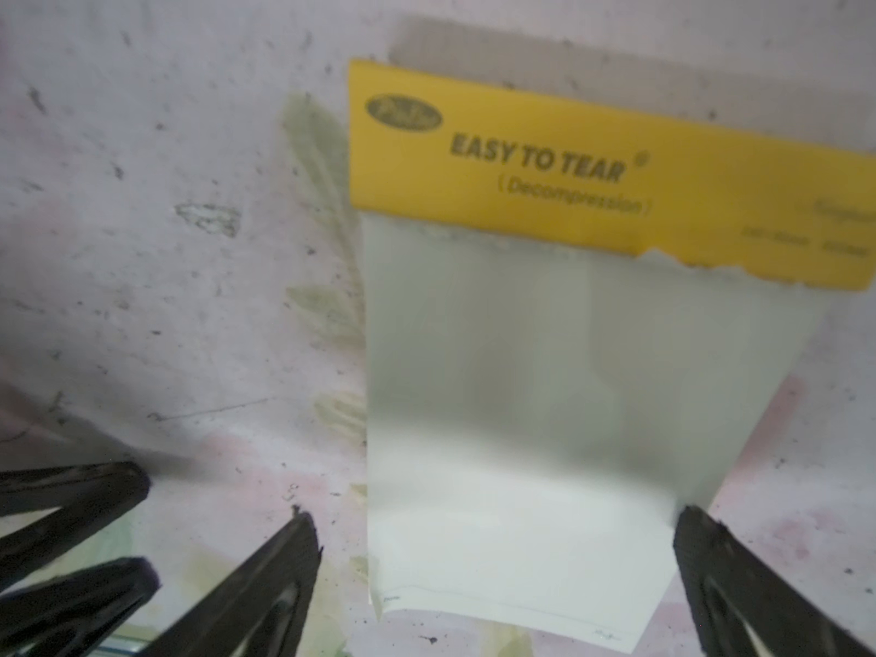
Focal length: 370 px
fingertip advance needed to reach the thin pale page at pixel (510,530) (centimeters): 0.8
